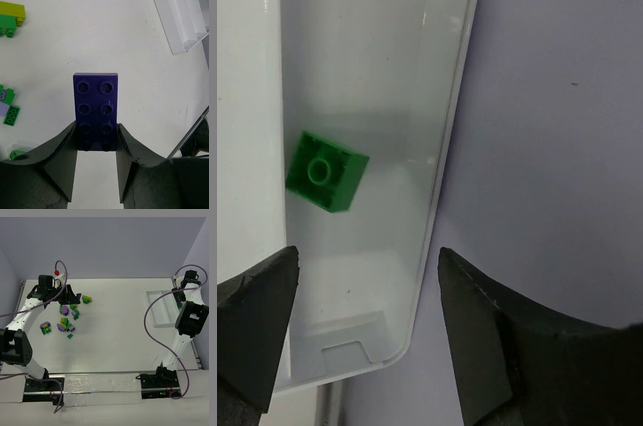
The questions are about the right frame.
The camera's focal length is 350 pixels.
Exercise: find the lateral displacement from the fingertips to the white tray seen at (444, 133). Use mm. A rough figure will do. Digits only. Positive means left.
=> -38
Suppose you drive the end effector forward by 40 millimetres. Would you still come up short of the white tray seen at (444, 133)?
=> Yes.
